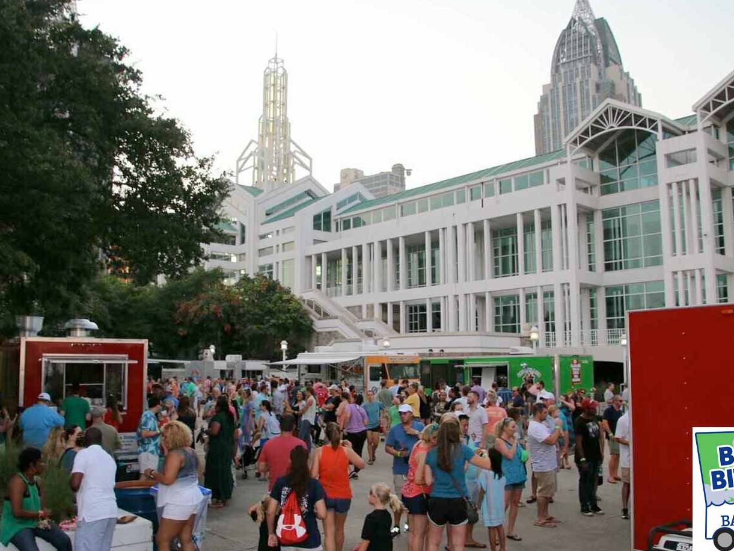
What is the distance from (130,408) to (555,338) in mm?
31820

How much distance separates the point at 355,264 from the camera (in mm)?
56328

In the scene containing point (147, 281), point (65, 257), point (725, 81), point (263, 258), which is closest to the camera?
point (65, 257)

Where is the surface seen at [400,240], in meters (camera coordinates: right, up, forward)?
(2.48, 2.54, 52.36)

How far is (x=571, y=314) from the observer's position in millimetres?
41267

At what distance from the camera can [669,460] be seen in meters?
6.83

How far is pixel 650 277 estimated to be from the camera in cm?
4103

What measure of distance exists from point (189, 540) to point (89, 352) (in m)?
8.28

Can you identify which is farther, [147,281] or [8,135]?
[147,281]

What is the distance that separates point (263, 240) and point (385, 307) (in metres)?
16.5

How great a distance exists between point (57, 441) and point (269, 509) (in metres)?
4.96

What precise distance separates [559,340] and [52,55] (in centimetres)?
3281

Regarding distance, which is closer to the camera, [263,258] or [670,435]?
[670,435]

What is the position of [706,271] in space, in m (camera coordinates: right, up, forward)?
(17.37, 0.20, 36.48)

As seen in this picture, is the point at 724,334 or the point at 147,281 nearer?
the point at 724,334

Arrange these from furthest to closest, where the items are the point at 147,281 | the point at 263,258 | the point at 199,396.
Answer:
the point at 263,258 → the point at 199,396 → the point at 147,281

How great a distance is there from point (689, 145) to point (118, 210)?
100.0 feet

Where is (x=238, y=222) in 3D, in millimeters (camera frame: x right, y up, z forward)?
(-12793, 5285, 70723)

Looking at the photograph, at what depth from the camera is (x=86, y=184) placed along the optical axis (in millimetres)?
15249

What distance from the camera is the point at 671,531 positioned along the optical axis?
16.0ft

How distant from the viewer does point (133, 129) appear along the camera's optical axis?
59.8 feet

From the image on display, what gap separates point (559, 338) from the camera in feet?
137

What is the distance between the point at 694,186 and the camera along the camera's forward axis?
3732 cm
